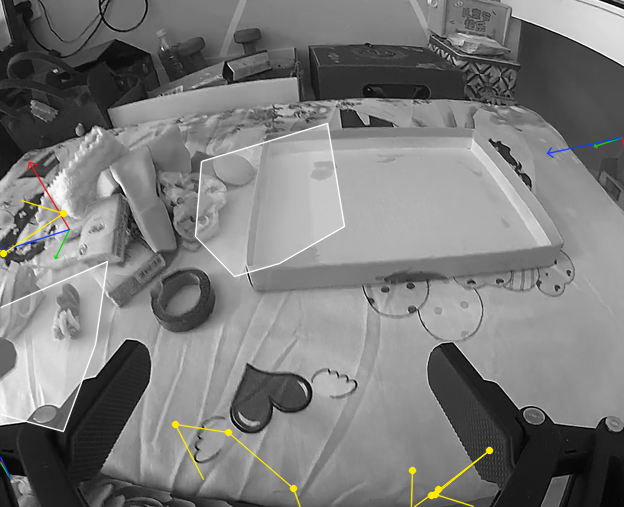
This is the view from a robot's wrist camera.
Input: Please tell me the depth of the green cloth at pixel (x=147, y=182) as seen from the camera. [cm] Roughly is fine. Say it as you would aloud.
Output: Twenty-nine centimetres.
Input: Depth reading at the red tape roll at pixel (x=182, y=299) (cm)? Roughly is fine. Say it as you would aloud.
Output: Twenty-seven centimetres.
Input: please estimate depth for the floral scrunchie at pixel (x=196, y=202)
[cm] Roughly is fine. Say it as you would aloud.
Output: Thirty-one centimetres.
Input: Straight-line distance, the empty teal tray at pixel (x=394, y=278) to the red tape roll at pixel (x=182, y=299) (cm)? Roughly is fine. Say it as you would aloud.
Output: Eighteen centimetres.
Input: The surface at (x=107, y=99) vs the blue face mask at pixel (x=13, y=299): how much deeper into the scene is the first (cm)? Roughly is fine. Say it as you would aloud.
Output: Thirty-three centimetres.
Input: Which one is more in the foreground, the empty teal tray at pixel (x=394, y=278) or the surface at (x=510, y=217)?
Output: The empty teal tray at pixel (x=394, y=278).
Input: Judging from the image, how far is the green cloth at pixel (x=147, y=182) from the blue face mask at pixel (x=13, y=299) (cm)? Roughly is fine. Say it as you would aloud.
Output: Nineteen centimetres.
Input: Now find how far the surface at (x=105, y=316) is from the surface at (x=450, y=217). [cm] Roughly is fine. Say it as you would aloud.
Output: Thirty-five centimetres.
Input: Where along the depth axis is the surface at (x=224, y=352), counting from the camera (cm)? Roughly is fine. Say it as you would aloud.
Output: Twenty-four centimetres.
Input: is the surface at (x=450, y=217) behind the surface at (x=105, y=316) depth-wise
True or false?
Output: True.
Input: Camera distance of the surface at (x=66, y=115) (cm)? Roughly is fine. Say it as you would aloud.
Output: Fifty-three centimetres.
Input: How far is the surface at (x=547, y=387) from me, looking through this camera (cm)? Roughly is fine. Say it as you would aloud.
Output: Nineteen centimetres.
